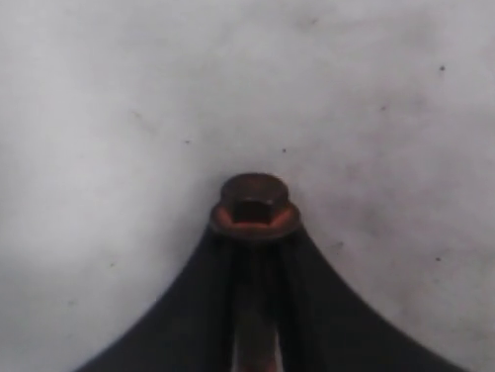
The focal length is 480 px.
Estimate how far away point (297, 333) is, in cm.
8.0
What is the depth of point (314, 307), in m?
0.079
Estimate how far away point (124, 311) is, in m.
0.123
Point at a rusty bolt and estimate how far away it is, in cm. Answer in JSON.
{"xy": [254, 211], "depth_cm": 10.5}
